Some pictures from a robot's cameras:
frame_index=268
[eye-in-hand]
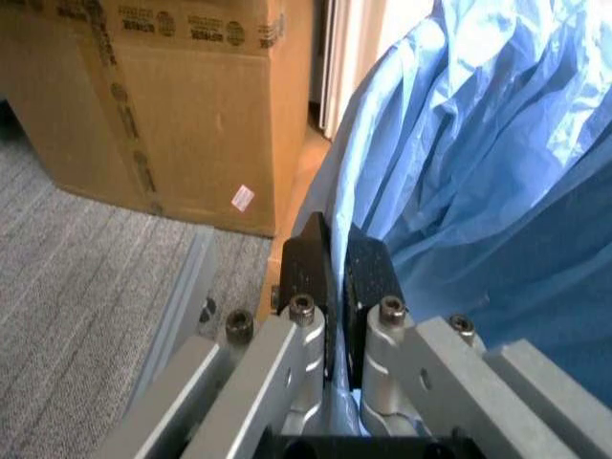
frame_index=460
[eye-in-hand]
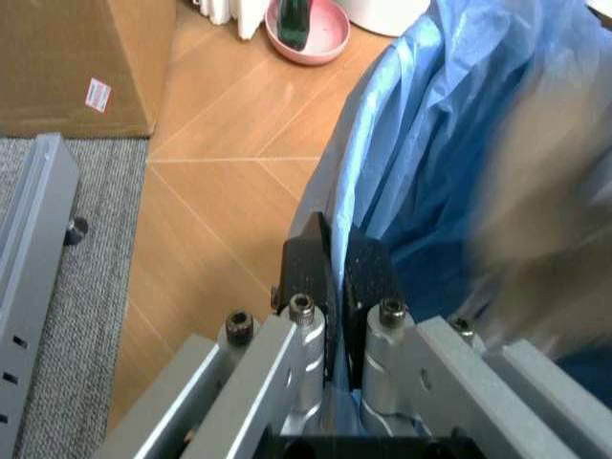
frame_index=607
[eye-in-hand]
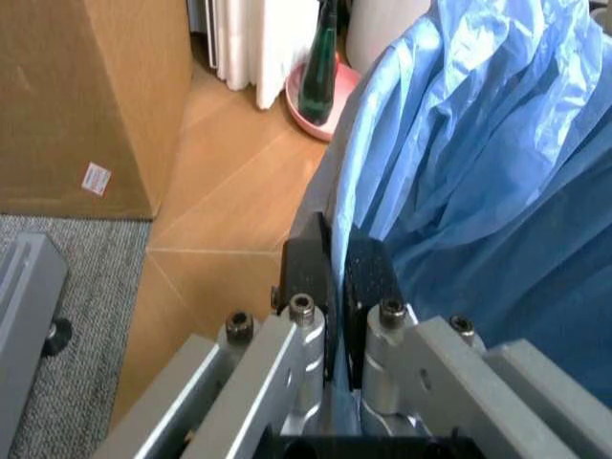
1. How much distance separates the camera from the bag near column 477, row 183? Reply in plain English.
Roughly 7.7 in from the viewpoint.
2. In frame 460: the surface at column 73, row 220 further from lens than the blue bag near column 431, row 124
Yes
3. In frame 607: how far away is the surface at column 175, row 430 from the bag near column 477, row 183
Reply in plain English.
About 7.7 in.
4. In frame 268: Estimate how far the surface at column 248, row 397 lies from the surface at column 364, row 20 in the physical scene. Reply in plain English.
About 28.7 in, straight-line.
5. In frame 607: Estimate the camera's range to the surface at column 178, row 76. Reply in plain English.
Around 23.3 in.
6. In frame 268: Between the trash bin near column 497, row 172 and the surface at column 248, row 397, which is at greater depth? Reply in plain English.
The trash bin near column 497, row 172 is the farther one.
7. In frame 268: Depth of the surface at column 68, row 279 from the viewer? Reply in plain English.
About 23.0 in from the camera.
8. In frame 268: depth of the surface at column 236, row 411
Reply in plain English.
It's 2.5 in away.
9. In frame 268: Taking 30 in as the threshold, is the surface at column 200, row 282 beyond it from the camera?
No
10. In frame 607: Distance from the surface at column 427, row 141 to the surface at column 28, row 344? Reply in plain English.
Estimated: 17.7 in.
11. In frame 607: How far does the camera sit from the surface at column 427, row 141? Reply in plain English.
6.9 in, roughly.
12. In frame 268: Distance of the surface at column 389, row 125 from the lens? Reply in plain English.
It's about 5.9 in away.
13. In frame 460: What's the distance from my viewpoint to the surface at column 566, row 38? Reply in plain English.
The camera is 5.9 in from the surface at column 566, row 38.
